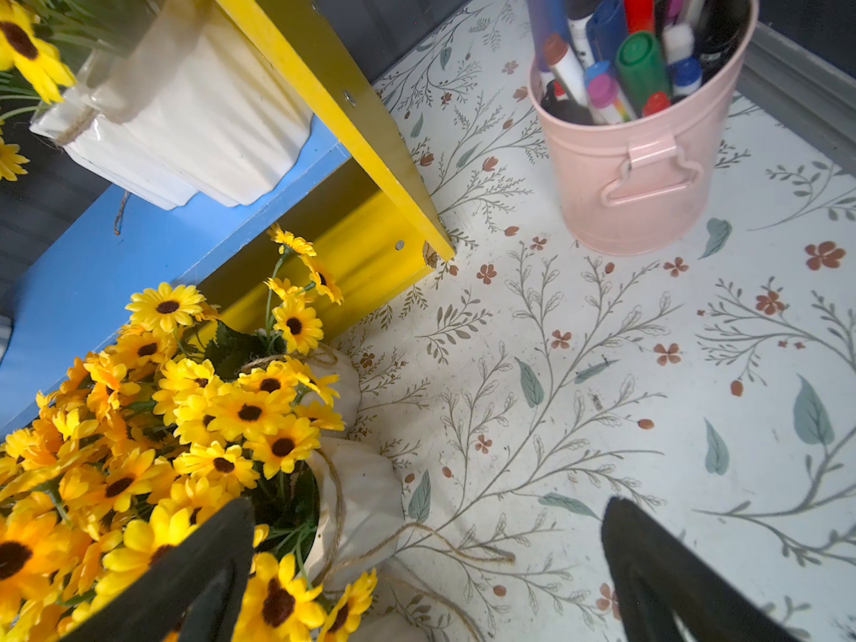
Input: If you cut the photo in half but wanted to keep the part of the blue board seen at <66, 304>, which half would you keep, left or right?
(1) left
(2) right
Output: 1
Input: Should a rope on the blue board seen at <66, 304> be pulled rightwards to centre it in the frame?
(1) yes
(2) no
Output: 1
